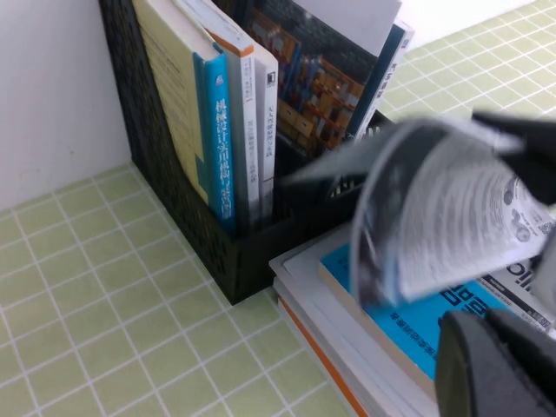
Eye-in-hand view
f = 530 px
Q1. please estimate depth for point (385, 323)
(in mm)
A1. 463

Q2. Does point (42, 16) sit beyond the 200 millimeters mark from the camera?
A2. yes

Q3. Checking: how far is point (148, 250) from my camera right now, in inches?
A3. 23.8

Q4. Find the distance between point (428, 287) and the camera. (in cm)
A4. 47.3

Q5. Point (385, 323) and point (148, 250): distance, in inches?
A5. 11.2

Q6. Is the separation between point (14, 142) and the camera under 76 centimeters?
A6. yes

